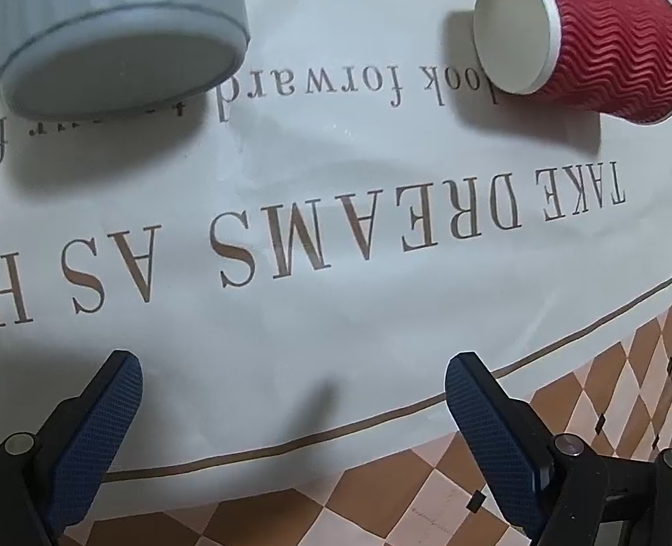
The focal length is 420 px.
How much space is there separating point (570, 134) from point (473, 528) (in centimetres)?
23.3

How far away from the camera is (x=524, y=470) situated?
7.1 centimetres

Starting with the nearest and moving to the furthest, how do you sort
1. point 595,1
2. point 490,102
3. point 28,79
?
point 28,79
point 595,1
point 490,102

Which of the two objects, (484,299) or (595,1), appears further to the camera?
(484,299)

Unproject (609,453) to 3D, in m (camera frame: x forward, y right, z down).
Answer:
(0.253, 0.215, 0.143)

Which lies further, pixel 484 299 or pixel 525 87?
pixel 484 299

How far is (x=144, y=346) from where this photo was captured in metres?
0.14

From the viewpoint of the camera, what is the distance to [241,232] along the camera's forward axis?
0.486 ft

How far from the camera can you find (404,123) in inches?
6.52

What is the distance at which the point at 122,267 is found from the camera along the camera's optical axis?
0.443 ft

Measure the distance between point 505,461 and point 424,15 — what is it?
0.18 m

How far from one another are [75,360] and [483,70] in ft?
0.72

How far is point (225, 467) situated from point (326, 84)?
0.526 feet

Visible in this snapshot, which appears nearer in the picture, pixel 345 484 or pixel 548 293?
pixel 345 484

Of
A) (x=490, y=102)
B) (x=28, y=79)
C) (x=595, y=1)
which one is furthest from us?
(x=490, y=102)

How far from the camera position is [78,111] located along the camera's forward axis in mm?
103

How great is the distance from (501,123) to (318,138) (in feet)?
0.31

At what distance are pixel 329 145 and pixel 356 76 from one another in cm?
3.3

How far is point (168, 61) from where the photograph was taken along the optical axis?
0.09 meters

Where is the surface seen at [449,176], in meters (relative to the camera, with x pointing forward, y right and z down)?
(0.175, 0.050, -0.041)

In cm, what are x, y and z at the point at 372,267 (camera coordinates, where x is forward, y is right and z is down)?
(16.7, 1.5, -0.2)

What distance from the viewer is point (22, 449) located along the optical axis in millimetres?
60

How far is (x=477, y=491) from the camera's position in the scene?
203 mm
